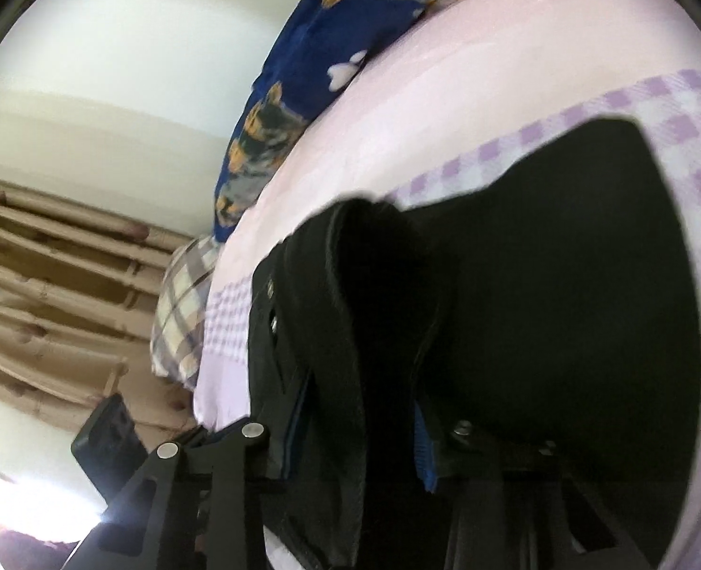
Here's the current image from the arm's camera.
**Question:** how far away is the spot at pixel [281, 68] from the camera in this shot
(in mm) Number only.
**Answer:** 306

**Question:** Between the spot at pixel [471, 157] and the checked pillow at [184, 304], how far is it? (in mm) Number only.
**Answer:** 882

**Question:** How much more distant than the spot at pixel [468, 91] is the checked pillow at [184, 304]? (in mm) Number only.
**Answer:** 646

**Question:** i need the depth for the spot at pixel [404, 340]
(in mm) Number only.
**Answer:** 100

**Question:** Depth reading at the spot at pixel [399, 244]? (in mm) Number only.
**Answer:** 106

